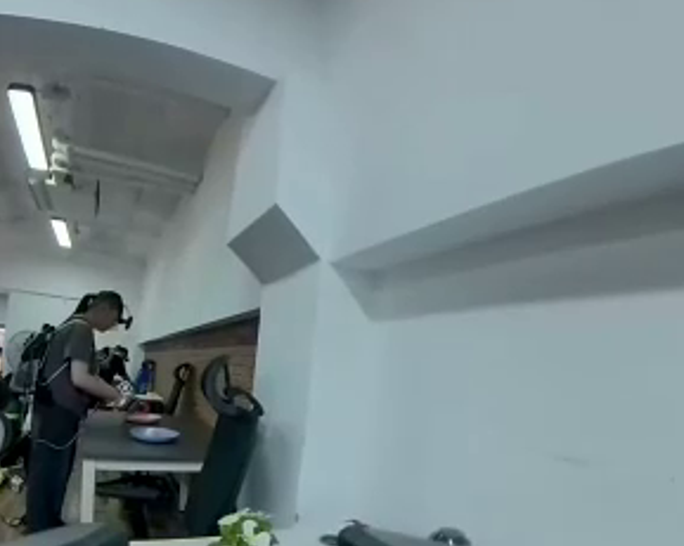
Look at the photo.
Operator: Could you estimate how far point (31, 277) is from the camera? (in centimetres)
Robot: 335.2 centimetres
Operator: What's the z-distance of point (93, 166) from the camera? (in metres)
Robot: 2.539 metres
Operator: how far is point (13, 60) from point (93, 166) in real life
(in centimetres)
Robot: 190.2 centimetres
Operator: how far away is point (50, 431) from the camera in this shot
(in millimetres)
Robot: 1288 millimetres
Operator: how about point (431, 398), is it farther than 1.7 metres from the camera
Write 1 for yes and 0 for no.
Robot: 0
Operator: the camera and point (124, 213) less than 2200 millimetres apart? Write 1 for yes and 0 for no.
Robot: 0
